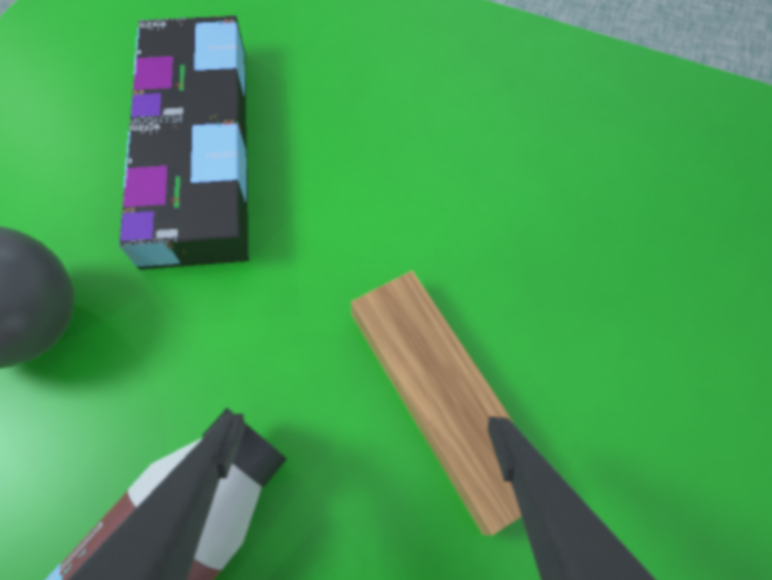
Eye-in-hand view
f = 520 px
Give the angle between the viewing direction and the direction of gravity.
25°

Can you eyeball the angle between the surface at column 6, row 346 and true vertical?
13°

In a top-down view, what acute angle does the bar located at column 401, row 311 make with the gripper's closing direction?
60°

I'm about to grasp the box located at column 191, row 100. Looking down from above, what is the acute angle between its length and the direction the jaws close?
84°

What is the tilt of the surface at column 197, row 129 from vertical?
90°

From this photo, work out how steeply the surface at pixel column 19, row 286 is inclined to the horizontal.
51°

